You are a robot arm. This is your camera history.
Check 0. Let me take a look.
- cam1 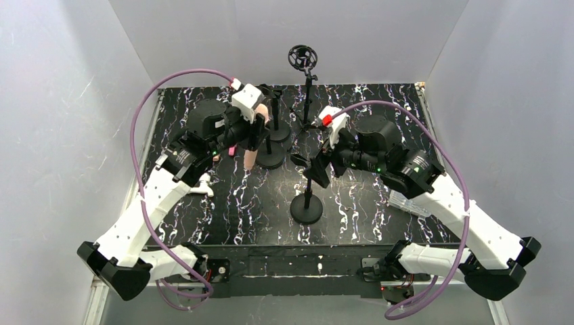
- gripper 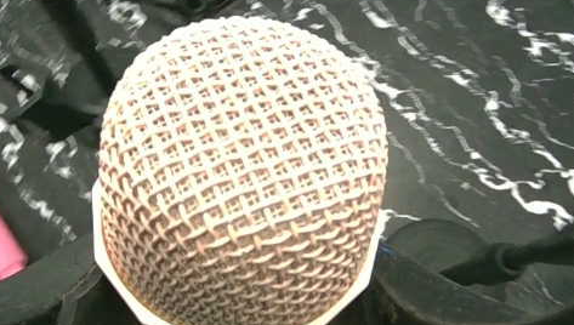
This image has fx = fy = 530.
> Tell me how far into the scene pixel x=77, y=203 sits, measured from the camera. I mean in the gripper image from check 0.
47.2 centimetres
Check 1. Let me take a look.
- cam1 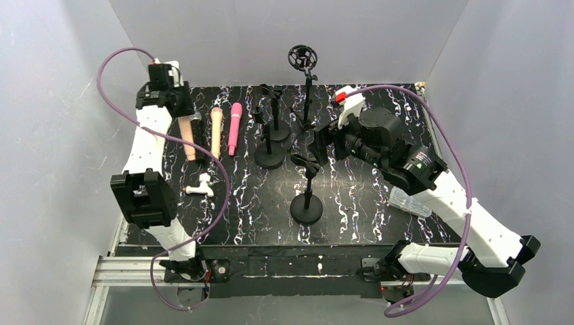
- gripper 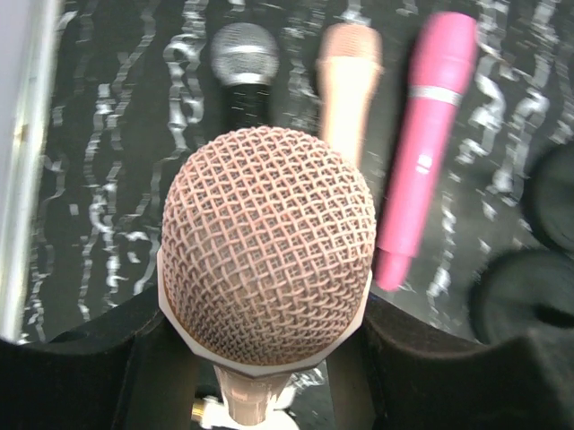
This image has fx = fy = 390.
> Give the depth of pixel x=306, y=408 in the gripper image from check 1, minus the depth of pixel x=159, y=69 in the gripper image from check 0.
29.7 centimetres
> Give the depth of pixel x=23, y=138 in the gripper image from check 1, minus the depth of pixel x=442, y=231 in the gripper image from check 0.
-14.4 centimetres
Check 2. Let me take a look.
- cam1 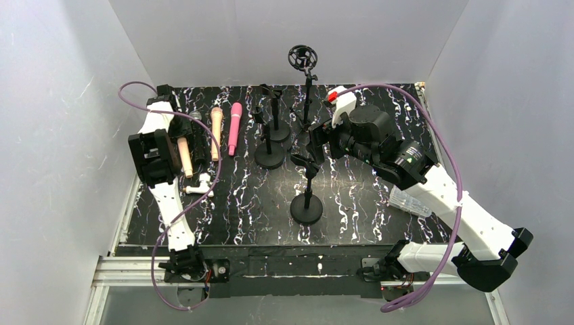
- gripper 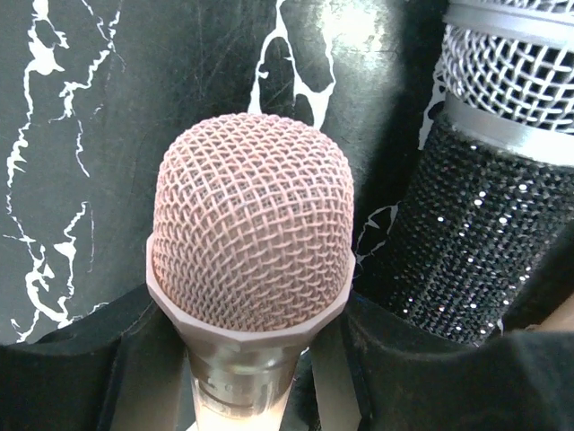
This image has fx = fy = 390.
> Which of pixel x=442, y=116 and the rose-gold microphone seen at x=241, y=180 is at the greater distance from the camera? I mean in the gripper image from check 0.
pixel x=442, y=116
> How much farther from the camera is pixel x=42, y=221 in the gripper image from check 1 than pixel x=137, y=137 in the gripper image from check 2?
22.1 centimetres
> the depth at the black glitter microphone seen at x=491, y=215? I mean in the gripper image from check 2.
9.6 centimetres
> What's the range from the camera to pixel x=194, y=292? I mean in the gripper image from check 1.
7.6 centimetres
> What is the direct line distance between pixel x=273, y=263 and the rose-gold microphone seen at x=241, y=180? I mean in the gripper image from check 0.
1.2 centimetres
